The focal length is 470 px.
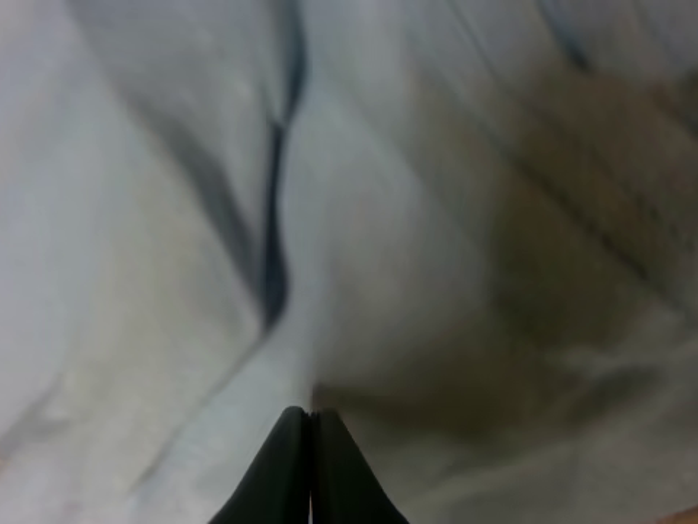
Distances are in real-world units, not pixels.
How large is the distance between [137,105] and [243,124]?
0.099ft

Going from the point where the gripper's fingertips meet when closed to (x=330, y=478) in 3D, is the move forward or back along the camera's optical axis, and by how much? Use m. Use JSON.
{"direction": "back", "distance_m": 0.031}

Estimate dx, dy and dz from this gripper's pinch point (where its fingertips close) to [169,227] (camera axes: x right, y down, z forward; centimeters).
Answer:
(-3.9, -4.3, 2.6)

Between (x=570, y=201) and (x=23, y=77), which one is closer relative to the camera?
(x=570, y=201)

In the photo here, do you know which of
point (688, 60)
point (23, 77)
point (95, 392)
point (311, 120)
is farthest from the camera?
point (95, 392)

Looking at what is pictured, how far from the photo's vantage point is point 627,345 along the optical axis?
0.094 metres

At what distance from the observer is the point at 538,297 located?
0.316 ft

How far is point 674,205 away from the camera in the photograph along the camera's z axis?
8.6 cm

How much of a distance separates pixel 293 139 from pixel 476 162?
0.039 m

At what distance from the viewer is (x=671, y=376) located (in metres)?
0.094

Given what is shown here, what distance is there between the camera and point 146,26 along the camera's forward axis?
10.6cm

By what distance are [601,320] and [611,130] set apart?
1.39 inches

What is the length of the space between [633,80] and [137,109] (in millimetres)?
105

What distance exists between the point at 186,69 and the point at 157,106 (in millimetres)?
13

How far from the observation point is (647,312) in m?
0.092

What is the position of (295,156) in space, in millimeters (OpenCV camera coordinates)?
(-12, -23, 104)

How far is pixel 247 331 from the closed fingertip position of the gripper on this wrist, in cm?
3.6

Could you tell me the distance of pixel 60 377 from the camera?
15.4 cm

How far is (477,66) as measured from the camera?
89 millimetres

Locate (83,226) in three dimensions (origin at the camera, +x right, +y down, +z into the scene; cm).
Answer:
(-7.7, -1.0, 13.0)

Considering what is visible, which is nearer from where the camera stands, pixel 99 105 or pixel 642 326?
pixel 642 326

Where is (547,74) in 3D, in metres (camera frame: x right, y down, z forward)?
(0.035, -0.033, 0.086)

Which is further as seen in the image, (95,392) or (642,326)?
(95,392)

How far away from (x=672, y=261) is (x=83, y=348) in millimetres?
157

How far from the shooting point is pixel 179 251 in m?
0.122

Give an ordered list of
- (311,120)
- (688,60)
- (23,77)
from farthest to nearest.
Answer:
(23,77) > (311,120) > (688,60)

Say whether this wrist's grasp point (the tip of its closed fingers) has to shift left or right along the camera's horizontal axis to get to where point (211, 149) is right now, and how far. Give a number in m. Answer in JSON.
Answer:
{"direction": "left", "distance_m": 0.024}
